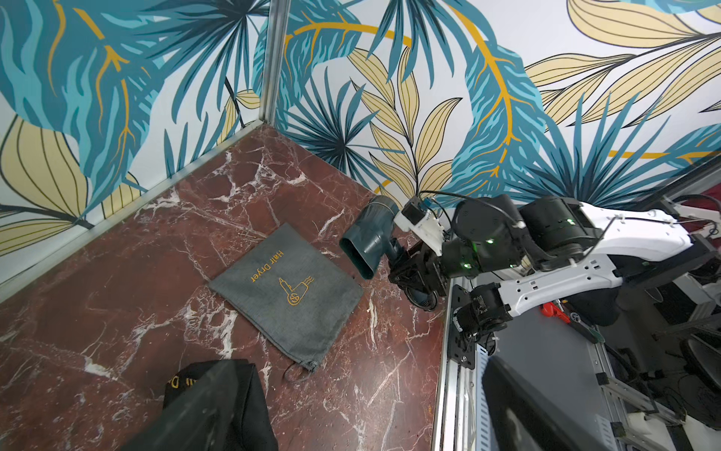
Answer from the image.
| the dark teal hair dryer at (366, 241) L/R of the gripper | Right. |
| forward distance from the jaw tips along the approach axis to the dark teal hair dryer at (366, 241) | 26.8 cm. |
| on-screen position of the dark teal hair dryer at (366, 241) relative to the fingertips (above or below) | Above. |
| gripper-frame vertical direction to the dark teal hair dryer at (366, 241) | Down. |
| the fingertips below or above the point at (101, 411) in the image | Above. |
